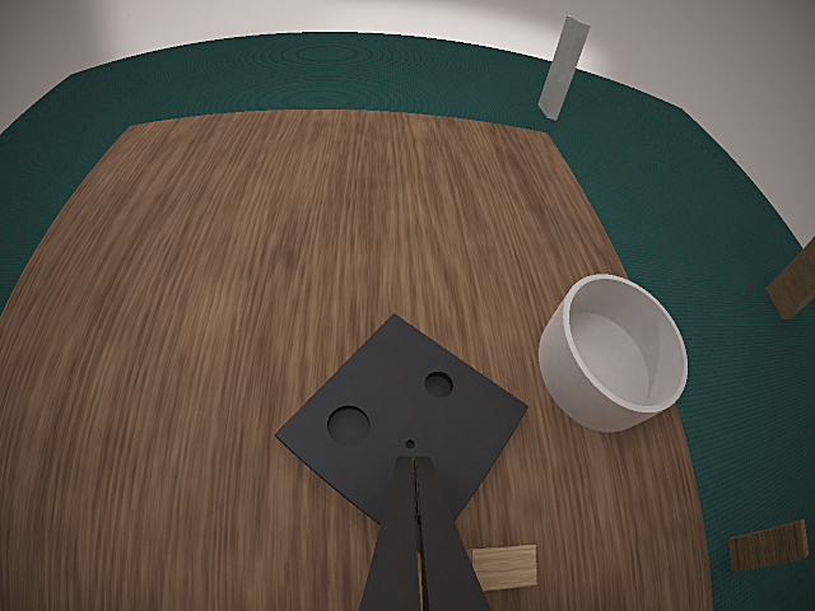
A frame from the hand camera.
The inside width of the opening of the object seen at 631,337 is 10 cm.
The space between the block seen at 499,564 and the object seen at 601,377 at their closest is 9 cm.
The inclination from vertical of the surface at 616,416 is 1 degree.
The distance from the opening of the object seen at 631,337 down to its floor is 4 cm.
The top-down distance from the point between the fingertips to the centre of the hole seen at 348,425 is 4 cm.
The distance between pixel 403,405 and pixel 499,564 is 11 cm.
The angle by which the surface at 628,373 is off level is 0 degrees.
